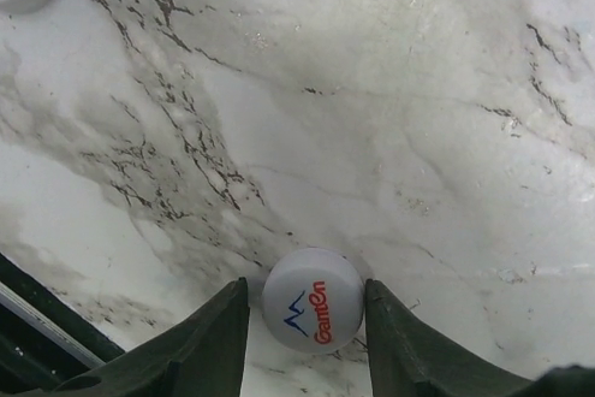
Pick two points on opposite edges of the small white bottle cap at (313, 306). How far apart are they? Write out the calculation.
Physical span ≈ 3.2 cm
Opposite edges: (313, 248), (313, 353)
Span in the image = 353 − 248 = 105 px
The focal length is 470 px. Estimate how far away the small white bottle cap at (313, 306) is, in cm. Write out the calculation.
Distance = focal length × physical span / span in the image = 470 × 3.2 / 105 = 14.3 cm
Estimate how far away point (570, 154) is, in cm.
13.3
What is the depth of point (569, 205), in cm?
13.8
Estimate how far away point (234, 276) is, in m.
0.154
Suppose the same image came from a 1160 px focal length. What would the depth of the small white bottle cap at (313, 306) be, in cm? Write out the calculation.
Distance = focal length × physical span / span in the image = 1160 × 3.2 / 105 = 35.4 cm
